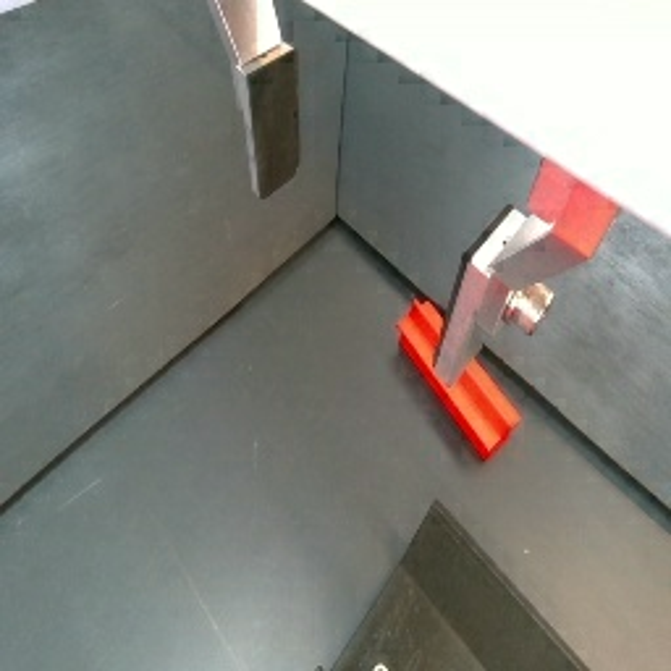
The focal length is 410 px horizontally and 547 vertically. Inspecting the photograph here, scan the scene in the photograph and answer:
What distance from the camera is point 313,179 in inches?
15.32

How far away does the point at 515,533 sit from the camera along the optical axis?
0.276m

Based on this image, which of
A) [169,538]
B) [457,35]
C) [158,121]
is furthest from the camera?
[158,121]

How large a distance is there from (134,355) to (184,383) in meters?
0.041

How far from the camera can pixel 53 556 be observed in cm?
26.9

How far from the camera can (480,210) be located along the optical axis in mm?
337

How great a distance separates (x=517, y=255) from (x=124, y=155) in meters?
0.300

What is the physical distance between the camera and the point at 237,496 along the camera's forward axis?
28.8 centimetres

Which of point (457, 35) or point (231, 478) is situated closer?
point (457, 35)

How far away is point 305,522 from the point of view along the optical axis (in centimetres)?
28.0

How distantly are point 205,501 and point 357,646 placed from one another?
12.4 cm

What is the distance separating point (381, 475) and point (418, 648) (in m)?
0.085

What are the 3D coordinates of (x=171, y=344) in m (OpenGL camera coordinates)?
(-0.126, -0.004, -0.331)

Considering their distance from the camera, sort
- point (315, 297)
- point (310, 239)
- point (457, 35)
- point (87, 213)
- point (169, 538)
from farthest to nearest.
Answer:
point (310, 239) > point (315, 297) > point (87, 213) > point (169, 538) > point (457, 35)

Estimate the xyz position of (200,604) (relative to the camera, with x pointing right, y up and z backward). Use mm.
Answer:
(-80, -126, -257)

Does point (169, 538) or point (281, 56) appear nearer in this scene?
point (281, 56)

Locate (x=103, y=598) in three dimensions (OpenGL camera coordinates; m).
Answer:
(-0.142, -0.124, -0.257)

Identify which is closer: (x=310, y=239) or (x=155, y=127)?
(x=155, y=127)

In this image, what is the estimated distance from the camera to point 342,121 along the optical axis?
40.3 cm

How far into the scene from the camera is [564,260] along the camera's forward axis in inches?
3.69

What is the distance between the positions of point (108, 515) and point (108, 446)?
1.59 inches

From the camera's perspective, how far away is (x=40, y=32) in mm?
277

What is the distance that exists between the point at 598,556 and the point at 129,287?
14.22 inches
